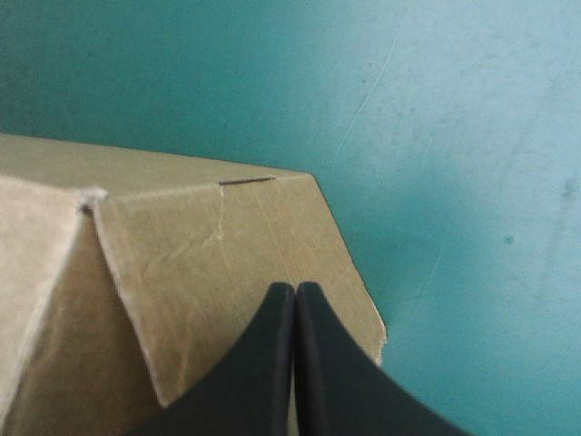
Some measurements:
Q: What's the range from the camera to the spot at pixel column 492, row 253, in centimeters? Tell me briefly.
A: 23.9 centimeters or so.
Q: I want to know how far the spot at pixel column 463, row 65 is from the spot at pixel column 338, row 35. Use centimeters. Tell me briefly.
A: Roughly 7.0 centimeters.
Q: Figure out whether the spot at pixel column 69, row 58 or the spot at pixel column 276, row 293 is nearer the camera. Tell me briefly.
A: The spot at pixel column 276, row 293, it seems.
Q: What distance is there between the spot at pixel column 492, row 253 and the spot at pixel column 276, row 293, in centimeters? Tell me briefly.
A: The distance is about 17.1 centimeters.
